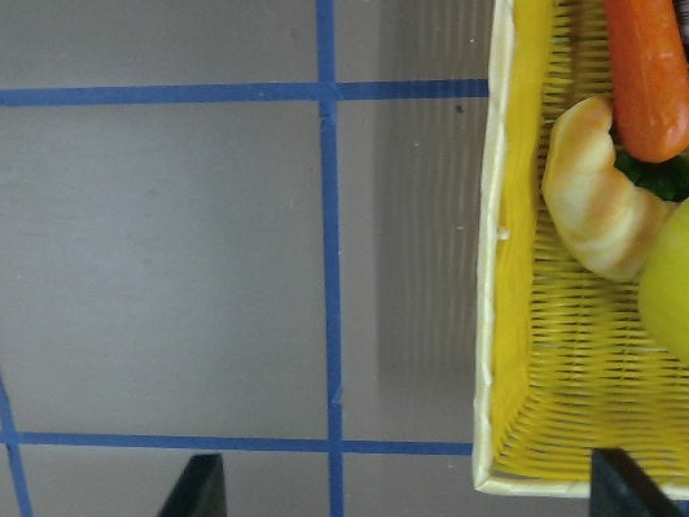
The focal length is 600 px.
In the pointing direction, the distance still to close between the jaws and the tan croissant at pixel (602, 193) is 0.166m.
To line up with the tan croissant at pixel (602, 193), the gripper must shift right.
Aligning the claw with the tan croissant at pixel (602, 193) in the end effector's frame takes 0.116m to the right and 0.067m up.
